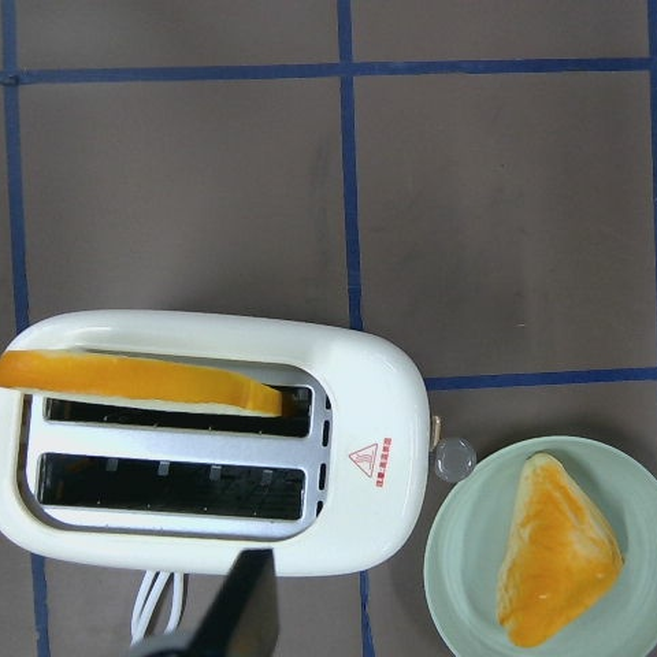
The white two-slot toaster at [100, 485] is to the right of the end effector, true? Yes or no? No
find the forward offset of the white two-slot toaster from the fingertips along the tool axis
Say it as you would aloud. One hundred eighty-six millimetres
